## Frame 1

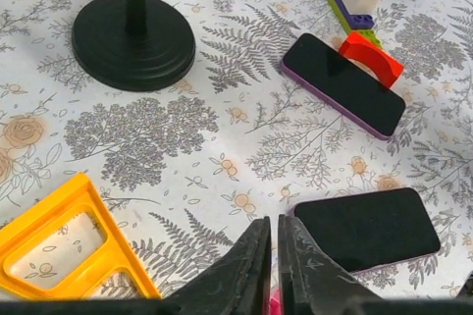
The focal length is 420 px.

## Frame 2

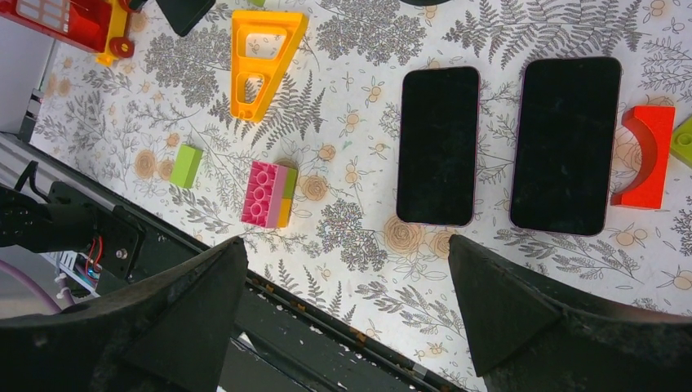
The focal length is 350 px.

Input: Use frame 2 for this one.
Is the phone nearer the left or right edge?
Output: right
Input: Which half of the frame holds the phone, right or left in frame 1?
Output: right
